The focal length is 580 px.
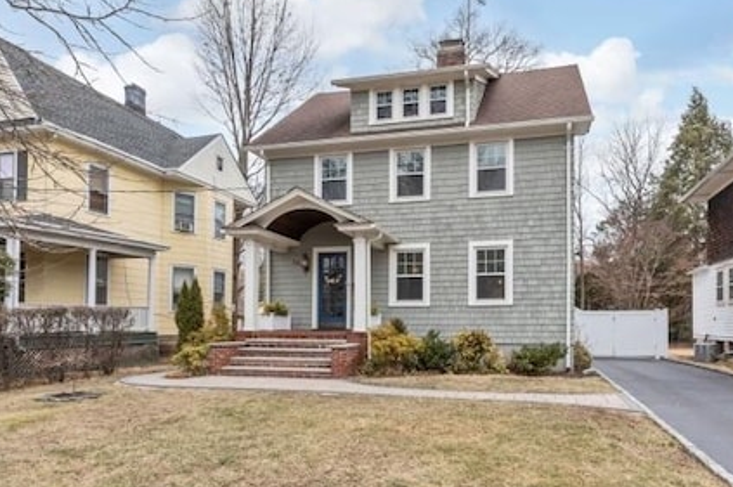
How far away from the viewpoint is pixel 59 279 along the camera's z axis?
18.3 meters

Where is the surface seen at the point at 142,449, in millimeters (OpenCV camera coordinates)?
(-2312, 2157, 6136)

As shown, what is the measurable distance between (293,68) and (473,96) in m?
9.56

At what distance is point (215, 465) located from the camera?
5.46 m

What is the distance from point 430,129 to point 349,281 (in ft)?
14.3

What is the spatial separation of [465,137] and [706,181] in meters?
9.72

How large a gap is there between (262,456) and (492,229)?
9.48m

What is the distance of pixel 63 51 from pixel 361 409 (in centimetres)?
565

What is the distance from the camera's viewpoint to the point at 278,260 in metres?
15.8

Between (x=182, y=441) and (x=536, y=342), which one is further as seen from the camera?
(x=536, y=342)

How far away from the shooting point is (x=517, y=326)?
13.4m

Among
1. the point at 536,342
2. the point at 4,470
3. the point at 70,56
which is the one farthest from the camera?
the point at 536,342

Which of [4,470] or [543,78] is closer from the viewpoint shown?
[4,470]

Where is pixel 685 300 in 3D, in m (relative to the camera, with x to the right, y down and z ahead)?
(16.70, 2.97, 29.07)

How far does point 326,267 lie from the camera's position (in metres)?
15.4

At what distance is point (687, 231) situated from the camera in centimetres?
3065

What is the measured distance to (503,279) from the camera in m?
13.7

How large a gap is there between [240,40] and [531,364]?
52.4 ft

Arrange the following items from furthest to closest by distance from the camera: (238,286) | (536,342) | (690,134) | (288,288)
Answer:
1. (690,134)
2. (238,286)
3. (288,288)
4. (536,342)

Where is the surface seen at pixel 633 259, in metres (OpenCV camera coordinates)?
(13.65, 0.79, 28.76)

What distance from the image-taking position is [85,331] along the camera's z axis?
43.2 feet

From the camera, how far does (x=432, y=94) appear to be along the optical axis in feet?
49.8

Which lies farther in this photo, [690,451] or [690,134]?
[690,134]
